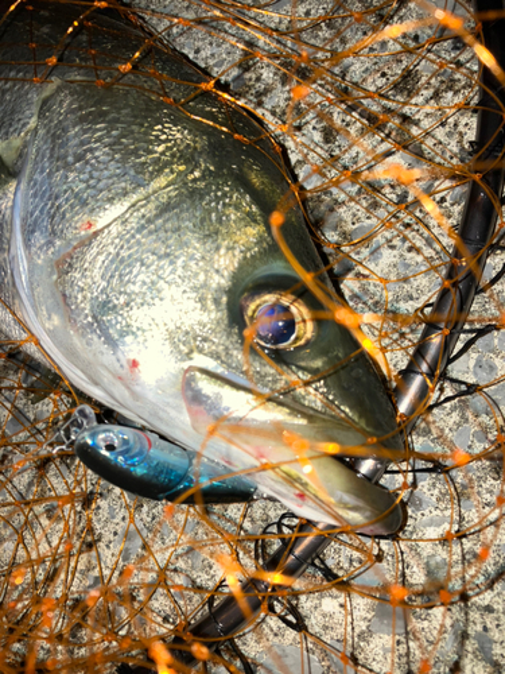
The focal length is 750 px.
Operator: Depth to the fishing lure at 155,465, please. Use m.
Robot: 0.22 metres, roughly.
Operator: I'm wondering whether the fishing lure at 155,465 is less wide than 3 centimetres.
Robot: yes
